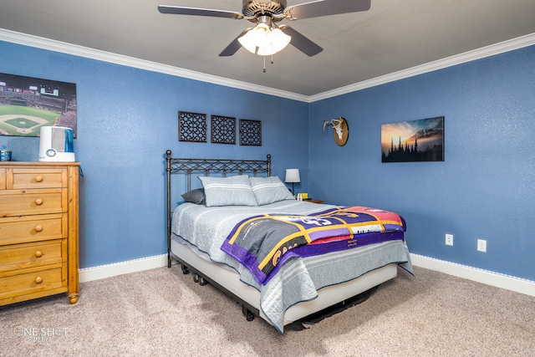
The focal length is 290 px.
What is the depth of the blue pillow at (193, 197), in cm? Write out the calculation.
Endpoints: (181, 196), (204, 196)
Physical span ≈ 27.7 cm
Span in the image = 204 − 181 = 23 px
Distance = focal length × physical span ÷ span in the image = 290 × 27.7 ÷ 23 = 349.3 cm
